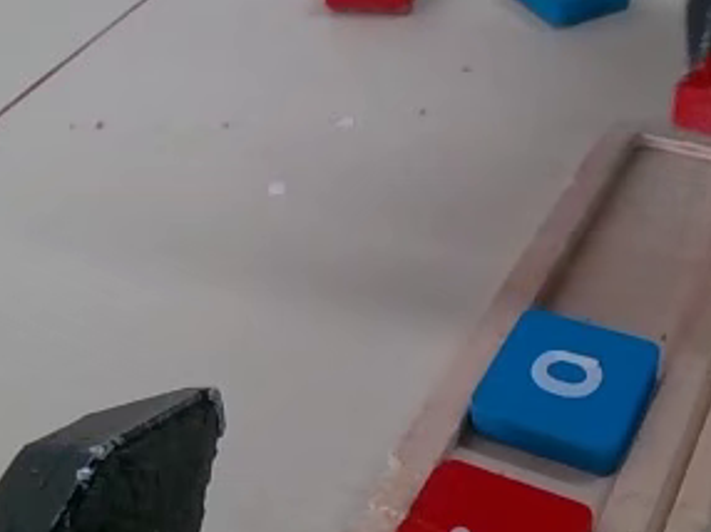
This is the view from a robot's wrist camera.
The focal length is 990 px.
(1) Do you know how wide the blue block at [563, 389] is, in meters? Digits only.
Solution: 0.033
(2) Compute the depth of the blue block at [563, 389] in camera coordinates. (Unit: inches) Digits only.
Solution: 7.9
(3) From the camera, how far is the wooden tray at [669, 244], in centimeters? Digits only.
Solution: 24.2
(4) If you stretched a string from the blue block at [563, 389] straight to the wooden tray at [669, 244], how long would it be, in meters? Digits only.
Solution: 0.062
